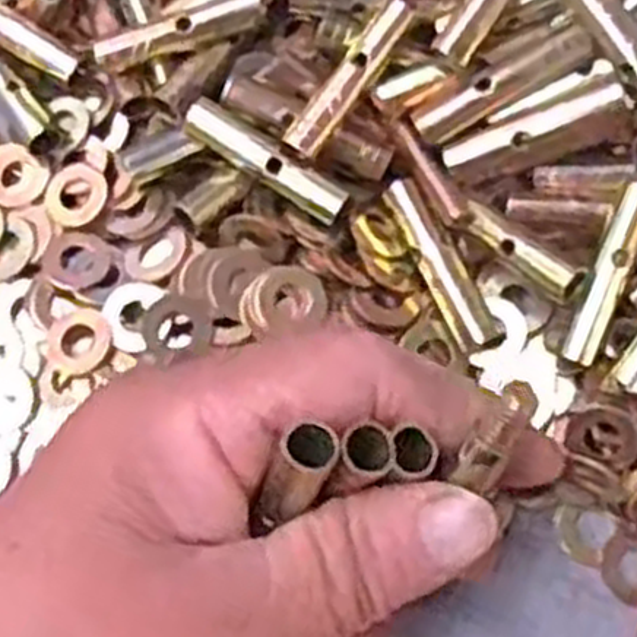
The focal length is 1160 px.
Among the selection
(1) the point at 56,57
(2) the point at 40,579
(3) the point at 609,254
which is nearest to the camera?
(2) the point at 40,579

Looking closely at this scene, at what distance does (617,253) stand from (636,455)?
1.80 inches

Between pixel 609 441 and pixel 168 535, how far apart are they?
113 millimetres

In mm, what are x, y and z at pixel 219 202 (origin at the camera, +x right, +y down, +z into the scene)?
(-23, -28, 274)

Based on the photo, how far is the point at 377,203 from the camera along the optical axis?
278 millimetres

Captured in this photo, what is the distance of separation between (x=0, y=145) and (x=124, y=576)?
14.4cm

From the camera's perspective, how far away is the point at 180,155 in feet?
0.93

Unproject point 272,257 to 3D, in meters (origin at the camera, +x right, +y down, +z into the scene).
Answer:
(-0.011, -0.014, 0.275)

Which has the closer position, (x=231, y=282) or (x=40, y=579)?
(x=40, y=579)

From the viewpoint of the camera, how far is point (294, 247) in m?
0.28

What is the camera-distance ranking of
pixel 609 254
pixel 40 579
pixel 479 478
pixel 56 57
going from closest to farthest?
pixel 40 579 → pixel 479 478 → pixel 609 254 → pixel 56 57

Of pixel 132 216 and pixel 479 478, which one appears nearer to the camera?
pixel 479 478

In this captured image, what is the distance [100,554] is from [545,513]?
118 millimetres

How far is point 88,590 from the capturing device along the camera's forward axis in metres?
0.19

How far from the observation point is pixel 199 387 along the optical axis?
0.20 m

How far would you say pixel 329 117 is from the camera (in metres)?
0.27

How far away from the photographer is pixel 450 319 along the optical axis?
10.65 inches

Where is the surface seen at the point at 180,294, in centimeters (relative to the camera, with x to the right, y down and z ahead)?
(-3.3, -0.6, 27.4)

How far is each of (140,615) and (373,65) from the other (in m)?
0.14

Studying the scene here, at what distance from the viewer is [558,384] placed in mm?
272

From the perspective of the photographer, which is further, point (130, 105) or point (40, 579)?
point (130, 105)

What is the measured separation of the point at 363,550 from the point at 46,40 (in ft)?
0.55

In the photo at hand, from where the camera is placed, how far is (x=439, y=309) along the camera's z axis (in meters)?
0.27
